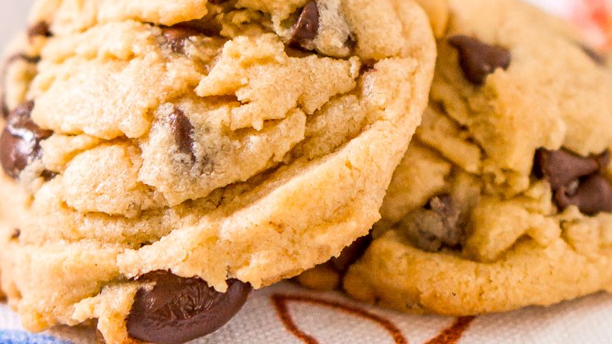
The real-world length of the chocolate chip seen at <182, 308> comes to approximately 1.4 centimeters.
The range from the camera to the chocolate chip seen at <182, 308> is 20.6 centimeters.
